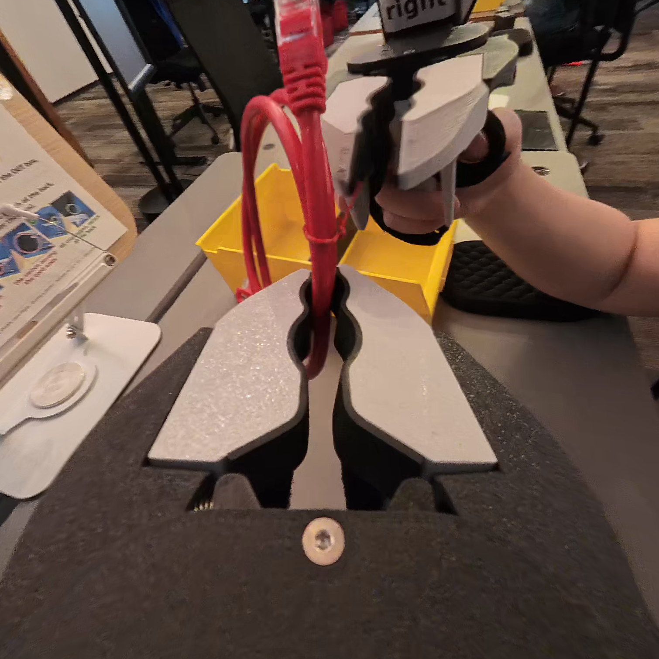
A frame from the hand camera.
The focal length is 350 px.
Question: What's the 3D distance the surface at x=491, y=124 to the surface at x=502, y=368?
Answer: I'd say 29.7 cm.

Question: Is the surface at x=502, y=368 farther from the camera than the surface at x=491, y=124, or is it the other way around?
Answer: The surface at x=502, y=368, it's more distant.

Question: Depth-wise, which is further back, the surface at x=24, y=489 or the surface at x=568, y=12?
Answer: The surface at x=568, y=12 is further away.

